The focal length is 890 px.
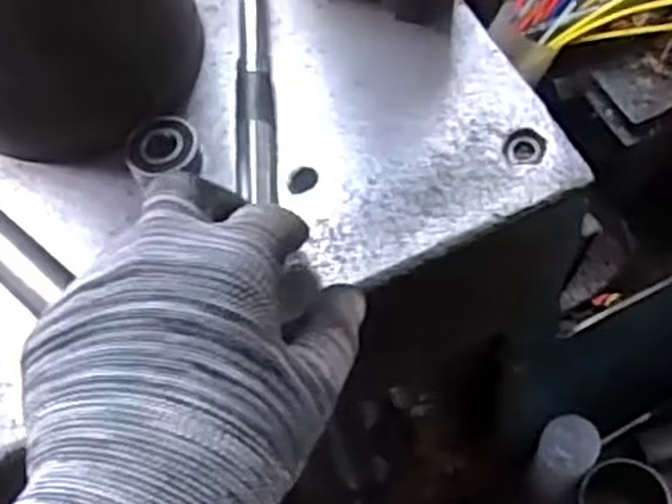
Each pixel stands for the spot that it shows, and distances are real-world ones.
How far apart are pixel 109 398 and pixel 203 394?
29mm

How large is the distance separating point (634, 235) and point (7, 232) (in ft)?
1.227

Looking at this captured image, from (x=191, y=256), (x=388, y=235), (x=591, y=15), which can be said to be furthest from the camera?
(x=591, y=15)

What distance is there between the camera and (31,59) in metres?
0.379

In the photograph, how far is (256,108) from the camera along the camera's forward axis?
0.427m

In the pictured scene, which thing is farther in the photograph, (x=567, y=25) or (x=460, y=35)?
(x=567, y=25)

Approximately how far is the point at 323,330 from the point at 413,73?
173 millimetres

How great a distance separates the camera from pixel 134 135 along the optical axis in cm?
42.5

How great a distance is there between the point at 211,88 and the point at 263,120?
0.044 metres

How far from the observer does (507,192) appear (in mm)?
404

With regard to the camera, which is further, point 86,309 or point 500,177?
point 500,177

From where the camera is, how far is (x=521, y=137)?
0.420 meters

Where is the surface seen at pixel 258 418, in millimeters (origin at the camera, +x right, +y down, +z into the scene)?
(-24, 53, 281)

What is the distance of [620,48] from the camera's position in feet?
1.800

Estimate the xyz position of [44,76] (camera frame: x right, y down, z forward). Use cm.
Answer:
(-12.3, -7.4, 38.8)

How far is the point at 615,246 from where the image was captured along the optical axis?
0.572m

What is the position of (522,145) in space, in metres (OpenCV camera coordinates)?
(0.088, -0.050, 0.421)

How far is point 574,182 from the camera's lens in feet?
1.326

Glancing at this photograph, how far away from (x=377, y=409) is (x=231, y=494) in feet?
1.590

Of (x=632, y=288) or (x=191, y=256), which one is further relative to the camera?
(x=632, y=288)

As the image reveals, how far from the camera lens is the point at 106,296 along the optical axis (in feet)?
0.977

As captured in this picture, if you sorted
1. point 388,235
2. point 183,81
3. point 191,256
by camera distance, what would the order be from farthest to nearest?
point 183,81 > point 388,235 > point 191,256

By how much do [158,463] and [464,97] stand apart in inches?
9.71
